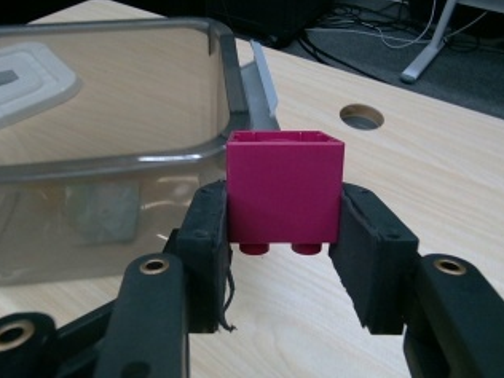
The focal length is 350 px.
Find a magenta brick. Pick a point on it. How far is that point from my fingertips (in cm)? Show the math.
Where the fingertips would meet: at (278, 213), depth: about 11.2 cm
Magenta brick: at (283, 192), depth: about 9.2 cm
Ahead = object depth - fingertip depth = 9.2 - 11.2 = -2.0 cm
Right of the fingertips: about 0.0 cm
Down from the fingertips: about -0.7 cm
Total distance = sqrt(ahead^2 + right^2 + down^2) = sqrt((-2.0)^2 + 0.0^2 + (-0.7)^2) = 2.1 cm
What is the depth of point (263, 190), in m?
0.092
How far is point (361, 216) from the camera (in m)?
0.082
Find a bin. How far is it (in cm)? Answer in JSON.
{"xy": [74, 145], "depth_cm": 32.6}
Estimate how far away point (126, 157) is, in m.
0.159
